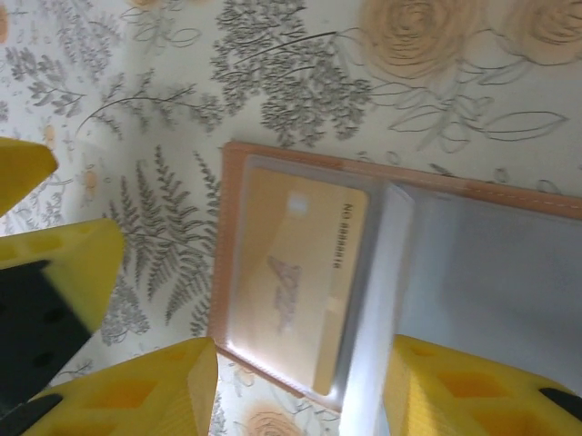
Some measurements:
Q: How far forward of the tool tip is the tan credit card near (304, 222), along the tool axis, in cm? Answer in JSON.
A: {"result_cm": 6.5}
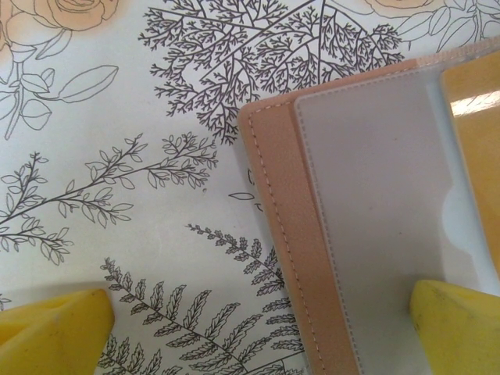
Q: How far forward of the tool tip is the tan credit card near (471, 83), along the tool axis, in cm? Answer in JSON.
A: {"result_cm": 3.3}
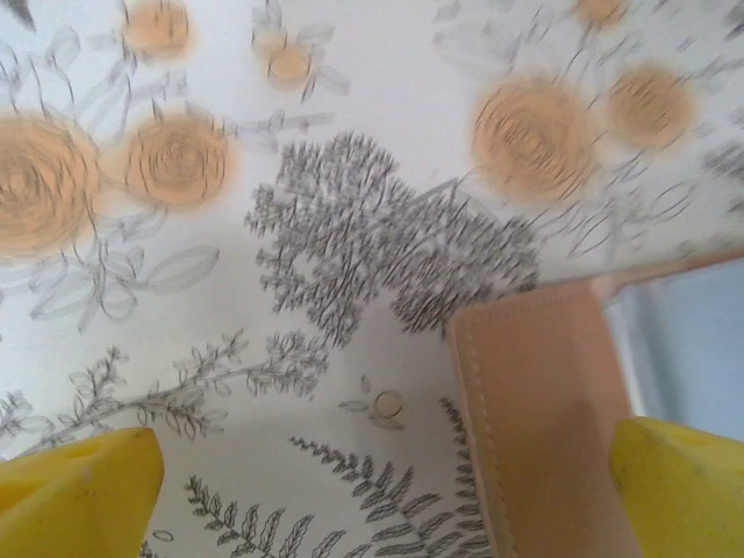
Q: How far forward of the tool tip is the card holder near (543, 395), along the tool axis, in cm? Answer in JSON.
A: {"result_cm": 2.4}
